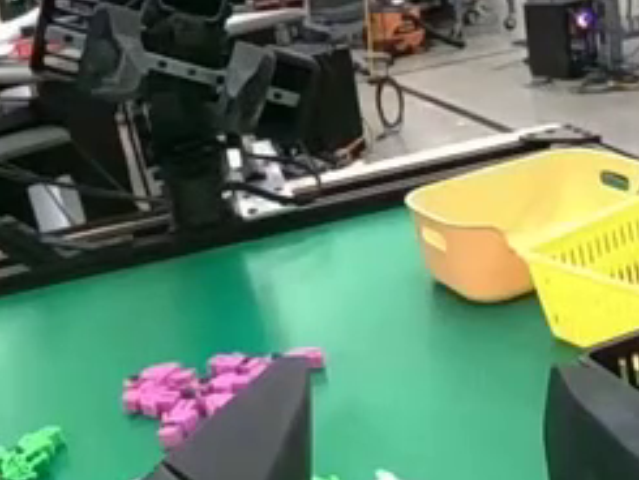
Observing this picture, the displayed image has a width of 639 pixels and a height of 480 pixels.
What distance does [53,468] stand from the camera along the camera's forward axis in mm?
442

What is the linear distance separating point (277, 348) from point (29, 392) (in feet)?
0.503

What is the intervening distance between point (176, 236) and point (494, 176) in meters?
0.258

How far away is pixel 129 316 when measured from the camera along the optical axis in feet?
1.959

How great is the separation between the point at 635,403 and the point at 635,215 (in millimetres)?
456

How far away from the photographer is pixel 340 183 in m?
0.735

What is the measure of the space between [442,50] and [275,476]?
15.395 feet

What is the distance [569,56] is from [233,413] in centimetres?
386.9

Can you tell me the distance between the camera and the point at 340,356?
0.484m

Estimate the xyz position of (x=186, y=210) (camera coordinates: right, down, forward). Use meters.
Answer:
(-0.105, -0.024, 0.683)

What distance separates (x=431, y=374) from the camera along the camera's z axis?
0.447m

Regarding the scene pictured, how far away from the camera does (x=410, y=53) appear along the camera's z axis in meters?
4.496

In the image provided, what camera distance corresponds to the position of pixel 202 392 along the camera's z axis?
1.559 feet

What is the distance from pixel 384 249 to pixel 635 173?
7.32 inches

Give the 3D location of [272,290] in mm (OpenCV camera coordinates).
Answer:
(-32, 36, 594)

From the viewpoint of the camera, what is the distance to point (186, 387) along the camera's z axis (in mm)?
482

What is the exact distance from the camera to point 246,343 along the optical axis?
0.527m

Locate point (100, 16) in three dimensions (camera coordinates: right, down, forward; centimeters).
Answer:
(-13.5, -13.8, 53.2)
